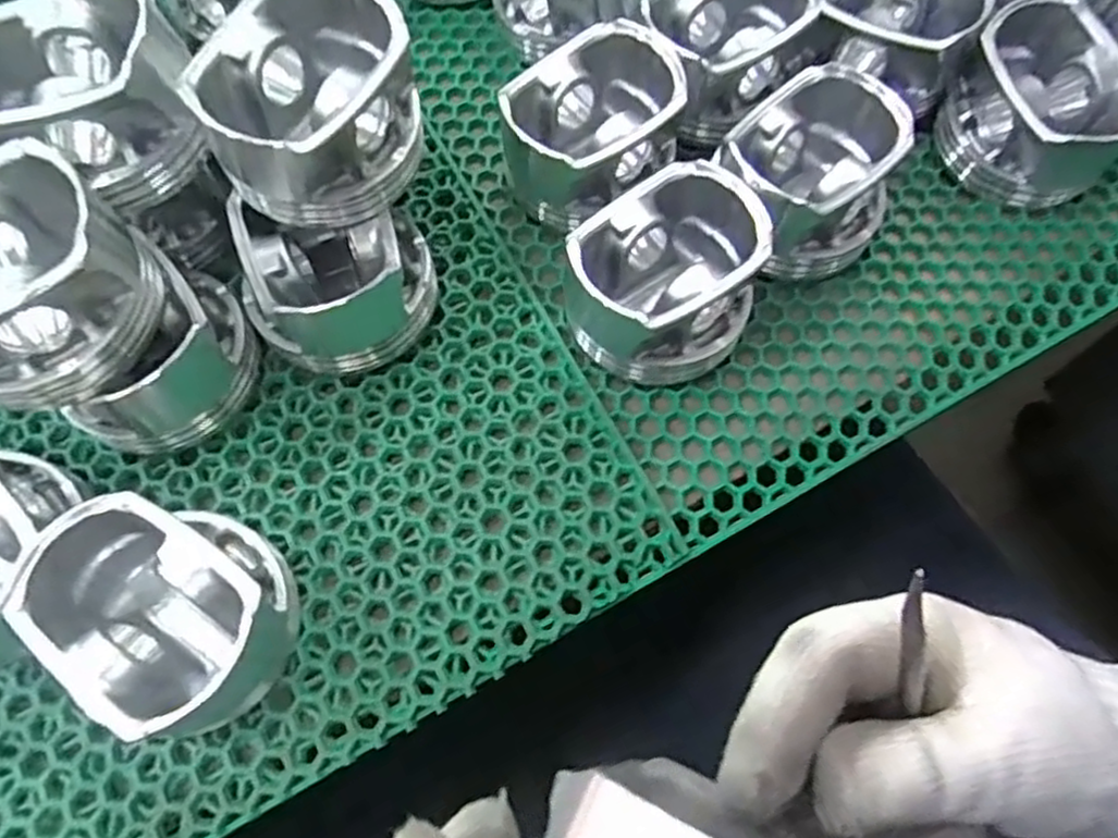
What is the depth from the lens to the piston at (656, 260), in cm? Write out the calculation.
Edge pixels: (670, 165), (670, 386)
Actual span across the view ≈ 8.8 cm
Span in pixels = 386 - 165 = 221 px
Focal length ≈ 760 px
Distance = focal length × actual span / span in pixels = 760 × 8.8 / 221 = 30.3 cm
